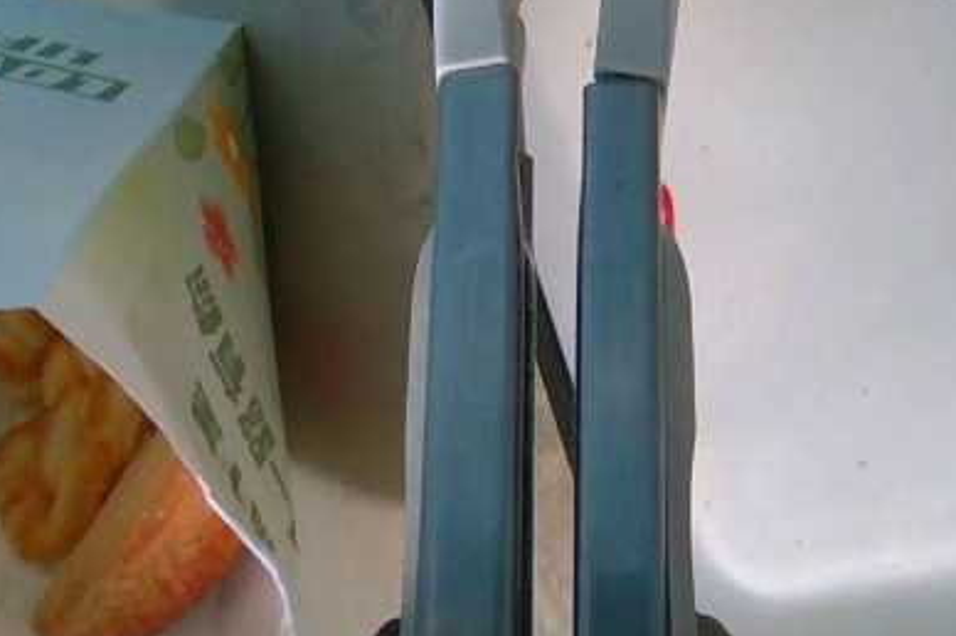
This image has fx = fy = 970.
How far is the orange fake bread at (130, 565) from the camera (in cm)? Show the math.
True size ≈ 4.4 cm
Opposite edges: (92, 527), (179, 614)
Apparent size = √((179 − 92)² + (614 − 527)²) = 123 px
Depth = focal length × true size ÷ apparent size = 970 × 4.4 ÷ 123 = 34.7 cm
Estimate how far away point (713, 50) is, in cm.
21.0
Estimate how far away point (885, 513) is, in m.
0.192
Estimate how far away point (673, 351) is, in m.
0.083
